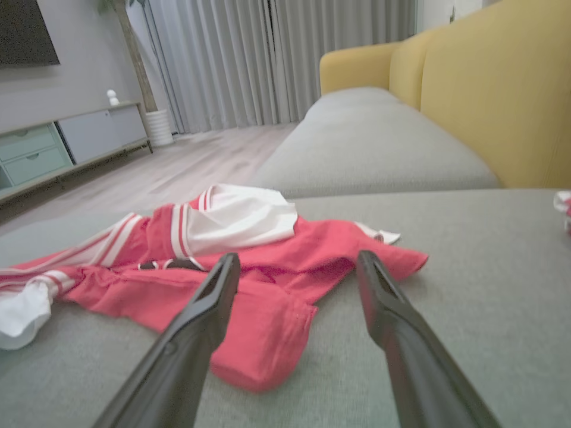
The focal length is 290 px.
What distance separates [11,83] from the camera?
206.2 cm

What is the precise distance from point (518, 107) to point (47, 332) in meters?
0.798

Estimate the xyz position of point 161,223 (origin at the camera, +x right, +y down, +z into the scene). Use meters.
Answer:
(-0.121, 0.009, 0.289)

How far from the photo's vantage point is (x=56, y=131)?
204.5cm

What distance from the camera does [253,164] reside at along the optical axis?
2126mm

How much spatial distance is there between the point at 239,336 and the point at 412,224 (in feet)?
0.787

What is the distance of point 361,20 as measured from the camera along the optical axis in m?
3.107

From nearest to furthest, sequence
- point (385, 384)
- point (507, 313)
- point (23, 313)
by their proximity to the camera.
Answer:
1. point (385, 384)
2. point (507, 313)
3. point (23, 313)

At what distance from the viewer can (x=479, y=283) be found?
0.235m

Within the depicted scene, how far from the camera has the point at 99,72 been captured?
2.826 m

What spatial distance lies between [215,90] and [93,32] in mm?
1294

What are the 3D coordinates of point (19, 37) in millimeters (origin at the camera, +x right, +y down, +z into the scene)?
(-1846, -1226, 2080)

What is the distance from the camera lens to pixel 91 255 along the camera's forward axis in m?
0.294

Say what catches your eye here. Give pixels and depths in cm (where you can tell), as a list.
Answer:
- garment (245, 280)
- yellow backrest (555, 96): 47.1 cm

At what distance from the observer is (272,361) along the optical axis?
174 mm

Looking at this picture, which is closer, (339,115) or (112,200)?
(339,115)

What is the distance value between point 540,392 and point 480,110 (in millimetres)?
766
